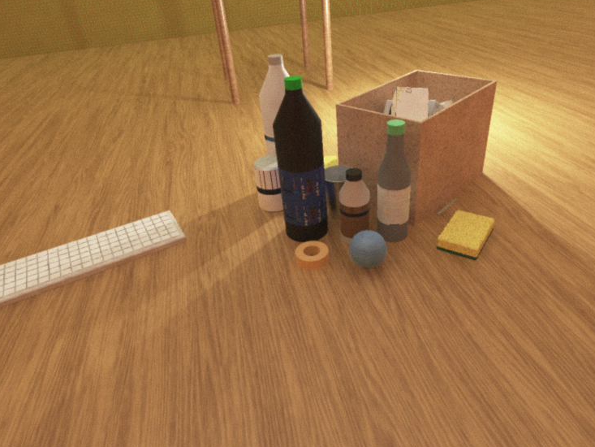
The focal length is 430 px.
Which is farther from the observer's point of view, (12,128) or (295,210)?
(12,128)

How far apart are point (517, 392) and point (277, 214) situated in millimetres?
574

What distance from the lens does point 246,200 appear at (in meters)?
1.02

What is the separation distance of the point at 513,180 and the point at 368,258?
48.6 centimetres

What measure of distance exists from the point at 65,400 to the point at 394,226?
594 millimetres

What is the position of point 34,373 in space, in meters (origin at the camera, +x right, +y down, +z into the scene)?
(-0.388, 0.221, 0.644)

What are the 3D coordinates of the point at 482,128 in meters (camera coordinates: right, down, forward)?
(0.412, -0.212, 0.942)

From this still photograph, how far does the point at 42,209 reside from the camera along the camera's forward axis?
1.08 meters

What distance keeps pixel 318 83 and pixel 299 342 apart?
1.40m

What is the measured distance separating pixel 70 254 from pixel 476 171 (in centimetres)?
90.7

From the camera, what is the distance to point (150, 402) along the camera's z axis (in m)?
0.58

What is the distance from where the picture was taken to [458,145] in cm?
88.4

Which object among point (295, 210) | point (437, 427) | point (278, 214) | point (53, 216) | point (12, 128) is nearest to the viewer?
point (437, 427)

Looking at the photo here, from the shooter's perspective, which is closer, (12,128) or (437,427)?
(437,427)

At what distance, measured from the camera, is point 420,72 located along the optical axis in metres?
1.03

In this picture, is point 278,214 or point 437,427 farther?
point 278,214

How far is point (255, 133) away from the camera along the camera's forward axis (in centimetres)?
138.2

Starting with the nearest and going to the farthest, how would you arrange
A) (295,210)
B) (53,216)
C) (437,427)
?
(437,427) < (295,210) < (53,216)

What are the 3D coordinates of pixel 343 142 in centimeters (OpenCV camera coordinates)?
(9.8, -17.1, 90.5)

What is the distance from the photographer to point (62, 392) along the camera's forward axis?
2.003 ft

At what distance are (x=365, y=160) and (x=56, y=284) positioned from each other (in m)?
0.64

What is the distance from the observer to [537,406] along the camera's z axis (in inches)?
20.60

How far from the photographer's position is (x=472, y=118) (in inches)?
34.90
